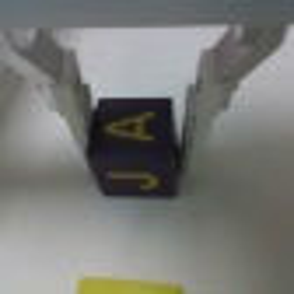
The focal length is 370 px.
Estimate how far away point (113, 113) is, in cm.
15.9
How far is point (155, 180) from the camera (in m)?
0.159
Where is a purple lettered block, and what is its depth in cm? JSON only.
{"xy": [131, 152], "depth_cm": 14.6}
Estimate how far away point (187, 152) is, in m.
0.177
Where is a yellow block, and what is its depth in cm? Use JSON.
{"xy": [85, 285], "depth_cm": 11.8}
